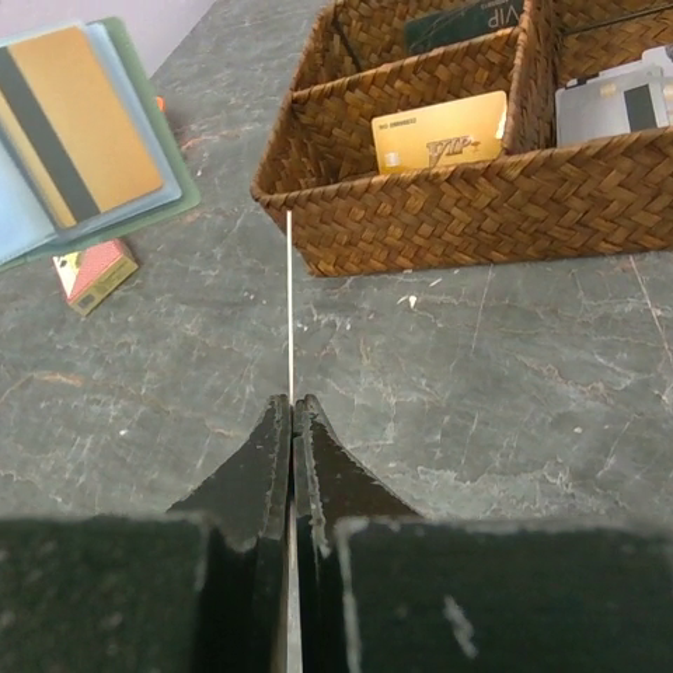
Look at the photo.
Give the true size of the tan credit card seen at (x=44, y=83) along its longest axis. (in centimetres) 8.4 cm
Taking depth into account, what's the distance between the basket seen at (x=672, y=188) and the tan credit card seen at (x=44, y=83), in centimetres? 28.6 cm
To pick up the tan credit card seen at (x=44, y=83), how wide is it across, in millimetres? 55 mm
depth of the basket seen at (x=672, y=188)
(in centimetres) 26.3 cm
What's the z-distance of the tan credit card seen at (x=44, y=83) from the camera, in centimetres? 27.7 cm
